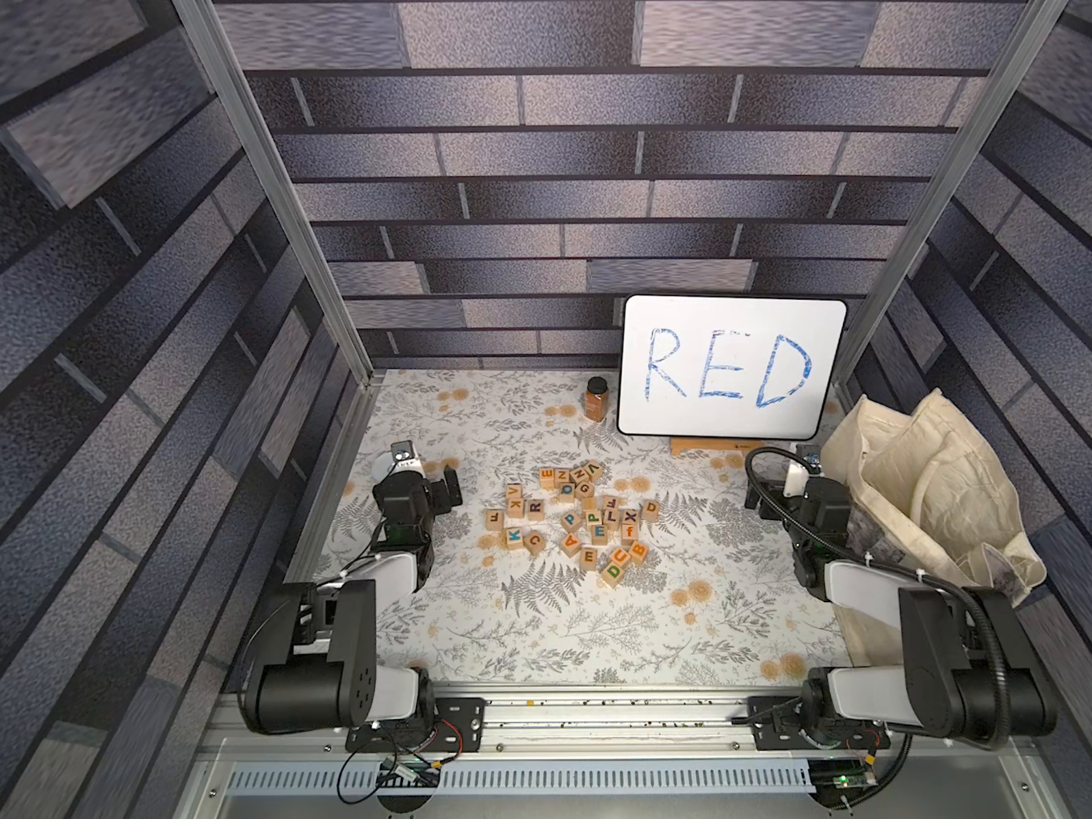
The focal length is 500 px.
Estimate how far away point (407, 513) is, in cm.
70.7
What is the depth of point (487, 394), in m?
1.193
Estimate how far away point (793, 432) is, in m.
1.035
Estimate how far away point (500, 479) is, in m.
1.042
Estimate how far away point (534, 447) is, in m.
1.094
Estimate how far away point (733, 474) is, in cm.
105.6
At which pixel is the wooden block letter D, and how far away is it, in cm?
(612, 574), 88.1 cm
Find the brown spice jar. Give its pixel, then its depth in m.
(596, 396), 1.081 m
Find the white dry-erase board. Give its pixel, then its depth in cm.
(690, 366), 98.0 cm
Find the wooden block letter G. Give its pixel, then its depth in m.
(534, 541), 0.919 m
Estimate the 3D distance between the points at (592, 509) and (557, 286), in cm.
49.1
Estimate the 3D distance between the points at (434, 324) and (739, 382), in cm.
70.1
